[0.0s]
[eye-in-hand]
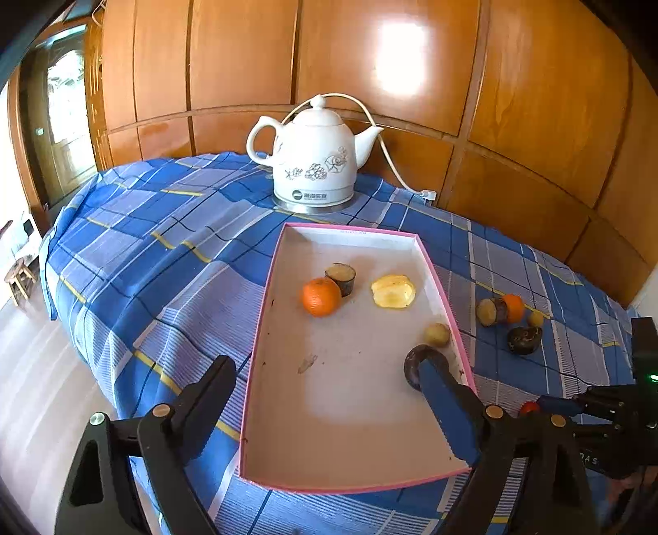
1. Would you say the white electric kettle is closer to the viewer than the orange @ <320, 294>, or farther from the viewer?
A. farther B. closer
A. farther
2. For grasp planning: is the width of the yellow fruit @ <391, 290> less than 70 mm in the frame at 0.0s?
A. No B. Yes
B. Yes
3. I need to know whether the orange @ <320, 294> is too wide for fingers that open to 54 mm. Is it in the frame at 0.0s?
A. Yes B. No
B. No
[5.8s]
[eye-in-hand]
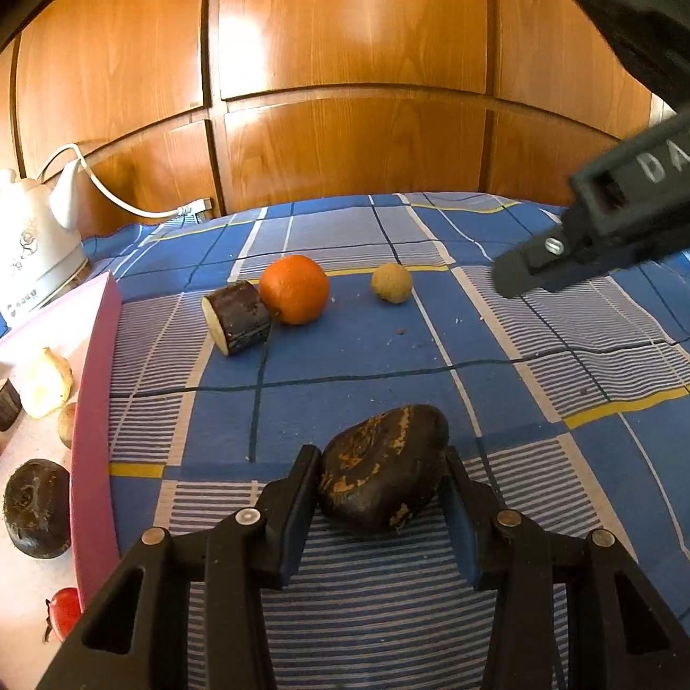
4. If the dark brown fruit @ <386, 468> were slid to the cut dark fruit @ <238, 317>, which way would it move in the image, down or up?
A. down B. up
B. up
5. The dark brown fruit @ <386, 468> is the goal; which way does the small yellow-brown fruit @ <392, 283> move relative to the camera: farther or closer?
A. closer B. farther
A. closer
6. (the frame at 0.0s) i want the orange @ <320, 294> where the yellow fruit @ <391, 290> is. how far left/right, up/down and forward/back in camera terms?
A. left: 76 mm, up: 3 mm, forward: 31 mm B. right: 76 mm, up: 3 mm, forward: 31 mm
B. right: 76 mm, up: 3 mm, forward: 31 mm
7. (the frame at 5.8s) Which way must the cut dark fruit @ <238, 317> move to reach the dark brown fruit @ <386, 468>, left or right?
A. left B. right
B. right
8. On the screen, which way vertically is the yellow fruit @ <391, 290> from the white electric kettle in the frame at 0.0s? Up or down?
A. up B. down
B. down
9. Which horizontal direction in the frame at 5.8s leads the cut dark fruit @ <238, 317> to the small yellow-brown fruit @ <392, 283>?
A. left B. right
B. right
